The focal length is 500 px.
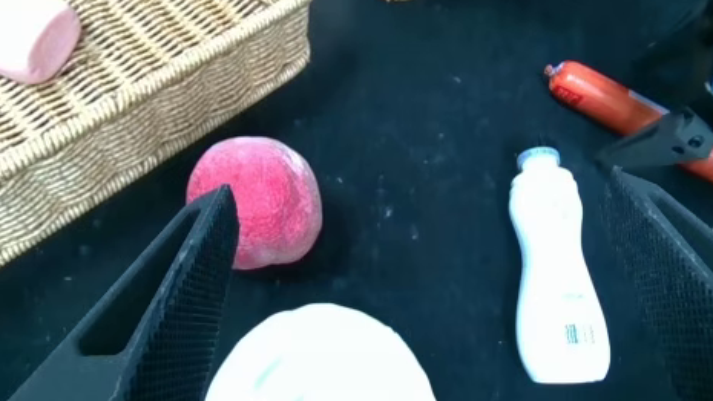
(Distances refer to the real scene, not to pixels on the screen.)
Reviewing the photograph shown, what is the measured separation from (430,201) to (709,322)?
0.227 meters

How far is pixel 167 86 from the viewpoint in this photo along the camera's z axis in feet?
0.822

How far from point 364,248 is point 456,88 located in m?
0.139

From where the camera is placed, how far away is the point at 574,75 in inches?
13.26

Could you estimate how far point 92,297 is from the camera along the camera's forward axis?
0.261m

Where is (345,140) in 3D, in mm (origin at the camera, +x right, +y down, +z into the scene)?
(-6, -38, 317)

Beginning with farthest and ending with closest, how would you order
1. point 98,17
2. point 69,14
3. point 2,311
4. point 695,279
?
point 98,17
point 69,14
point 2,311
point 695,279

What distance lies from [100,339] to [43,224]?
219mm

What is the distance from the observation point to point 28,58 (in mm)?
277

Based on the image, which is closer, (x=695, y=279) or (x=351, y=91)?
(x=695, y=279)

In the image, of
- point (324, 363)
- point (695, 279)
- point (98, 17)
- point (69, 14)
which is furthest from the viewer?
point (98, 17)

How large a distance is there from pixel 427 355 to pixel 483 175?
0.402 ft

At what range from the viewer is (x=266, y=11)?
27.1cm

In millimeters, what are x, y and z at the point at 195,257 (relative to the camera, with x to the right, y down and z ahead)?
(-32, 11, 99)

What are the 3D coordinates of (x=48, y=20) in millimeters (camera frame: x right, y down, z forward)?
(-168, -98, 279)

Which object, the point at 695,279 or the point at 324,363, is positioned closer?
the point at 695,279

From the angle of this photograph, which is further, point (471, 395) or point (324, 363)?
point (471, 395)

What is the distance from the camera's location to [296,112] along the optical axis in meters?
0.321

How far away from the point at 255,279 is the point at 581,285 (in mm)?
177

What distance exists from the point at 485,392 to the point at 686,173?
8.81 inches

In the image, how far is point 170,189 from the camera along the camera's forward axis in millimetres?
292

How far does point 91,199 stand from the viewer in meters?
0.275

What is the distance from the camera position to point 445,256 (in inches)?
11.48
